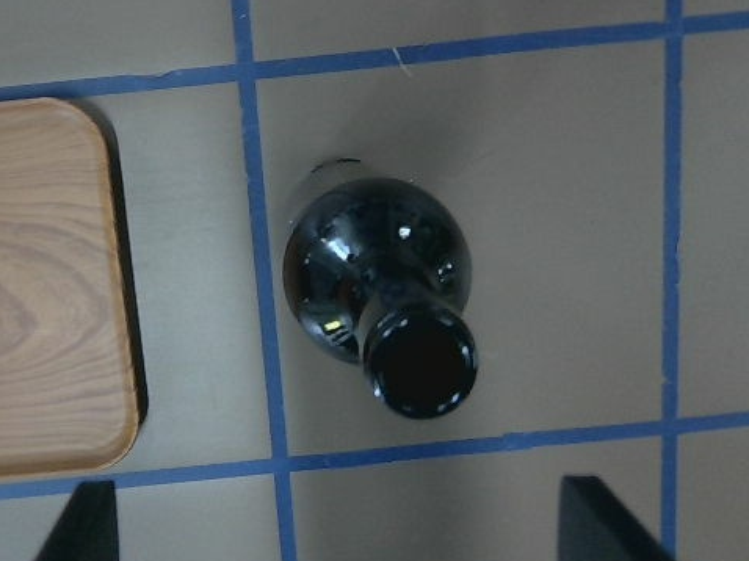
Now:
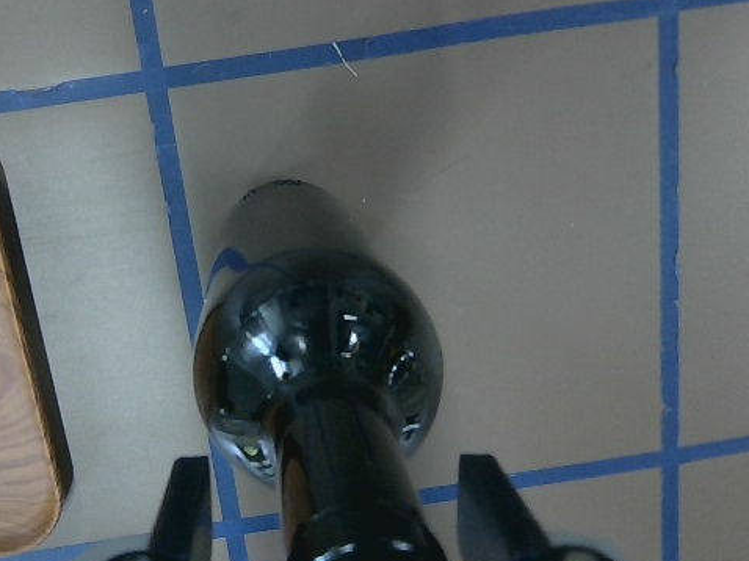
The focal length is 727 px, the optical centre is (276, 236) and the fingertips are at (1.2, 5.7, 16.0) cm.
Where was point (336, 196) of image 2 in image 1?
[388, 173]
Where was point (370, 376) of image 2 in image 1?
[421, 258]
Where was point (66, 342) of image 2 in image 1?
[154, 288]
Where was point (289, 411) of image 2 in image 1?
[357, 286]
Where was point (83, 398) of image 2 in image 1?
[164, 338]
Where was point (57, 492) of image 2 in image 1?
[136, 417]
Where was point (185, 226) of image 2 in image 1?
[261, 194]
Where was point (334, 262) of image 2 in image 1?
[394, 187]
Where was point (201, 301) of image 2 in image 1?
[269, 259]
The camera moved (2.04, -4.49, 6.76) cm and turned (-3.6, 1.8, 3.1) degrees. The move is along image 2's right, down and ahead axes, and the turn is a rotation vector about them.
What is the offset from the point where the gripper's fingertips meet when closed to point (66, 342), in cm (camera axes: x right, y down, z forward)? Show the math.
Same point in image 1: (154, 288)
Lens distortion: small
Without the rotation = (154, 288) rotated by (3.6, -1.8, -3.1) degrees = (133, 250)
Disparity in y = 250 - 342 = -92 px
Pixels from centre = 250 - 236 = 14 px
Depth = (focal length * move down - pixels from centre * move ahead) / disparity = (727 * (-4.49) - 14 * 6.76) / (-92) = (-3264.23 - 94.64) / (-92) = -3358.87 / (-92) = 36.5 cm
Right of the camera = (x - centre x) * depth / focal length = (66 - 276) * 36.5 / 727 = -10.5 cm
Down from the camera = (y - centre y) * depth / focal length = (342 - 236) * 36.5 / 727 = 5.3 cm
From the fingertips = (right, down, depth) - fingertips = (-10.5, 5.3, 36.5) - (1.2, 5.7, 16.0) = (-11.7, -0.4, 20.5) cm
If I closed now, would that point be between the fingertips? no
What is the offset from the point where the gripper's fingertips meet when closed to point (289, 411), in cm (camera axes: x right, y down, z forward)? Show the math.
Same point in image 1: (357, 286)
Lens distortion: small
Without the rotation = (357, 286) rotated by (3.6, -1.8, -3.1) degrees = (335, 236)
Disparity in y = 236 - 411 = -175 px
Pixels from centre = 236 - 236 = 0 px
Depth = (focal length * move down - pixels from centre * move ahead) / disparity = (727 * (-4.49) - 0 * 6.76) / (-175) = (-3264.23 - 0) / (-175) = -3264.23 / (-175) = 18.7 cm
Right of the camera = (x - centre x) * depth / focal length = (289 - 276) * 18.7 / 727 = 0.3 cm
Down from the camera = (y - centre y) * depth / focal length = (411 - 236) * 18.7 / 727 = 4.5 cm
From the fingertips = (right, down, depth) - fingertips = (0.3, 4.5, 18.7) - (1.2, 5.7, 16.0) = (-0.9, -1.2, 2.7) cm
If I closed now, would that point be between the fingertips? no
